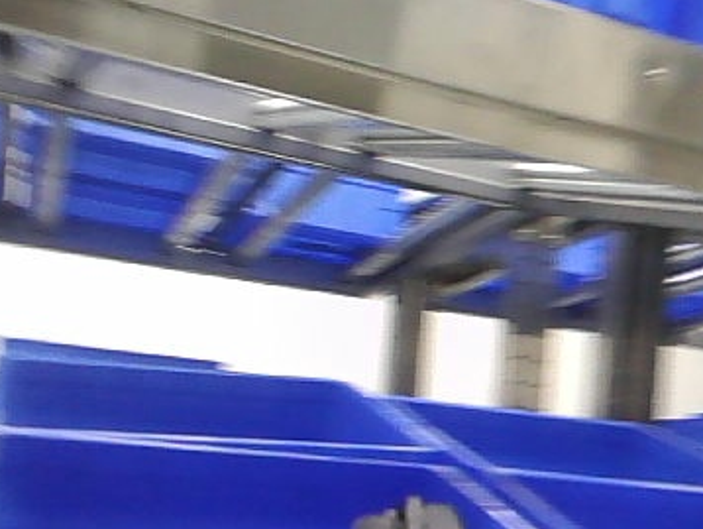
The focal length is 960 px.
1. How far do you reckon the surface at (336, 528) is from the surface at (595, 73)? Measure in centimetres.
46.1 centimetres
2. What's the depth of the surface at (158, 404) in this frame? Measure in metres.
1.126 metres
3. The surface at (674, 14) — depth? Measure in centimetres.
83.7 centimetres
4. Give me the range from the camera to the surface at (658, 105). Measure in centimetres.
78.3 centimetres
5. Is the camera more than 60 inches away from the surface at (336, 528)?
no
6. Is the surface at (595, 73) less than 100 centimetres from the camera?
yes
